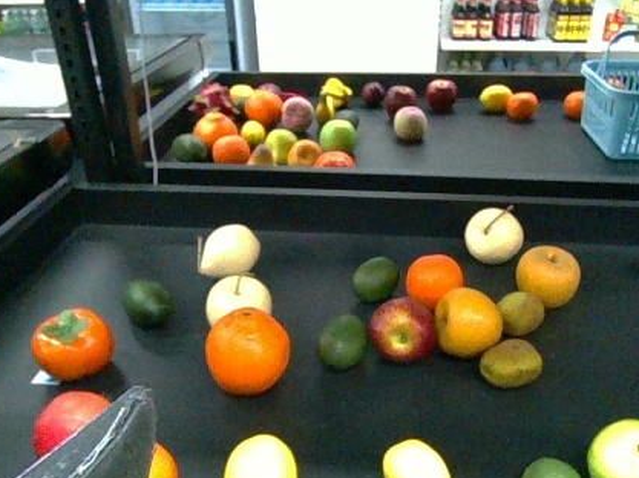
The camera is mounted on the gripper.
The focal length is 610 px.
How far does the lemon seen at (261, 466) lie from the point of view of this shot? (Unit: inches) 22.0 in
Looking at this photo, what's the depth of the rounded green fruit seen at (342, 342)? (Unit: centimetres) 73.7 cm
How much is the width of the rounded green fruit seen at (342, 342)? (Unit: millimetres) 56 mm
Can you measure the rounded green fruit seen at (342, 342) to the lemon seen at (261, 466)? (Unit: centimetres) 21.5 cm
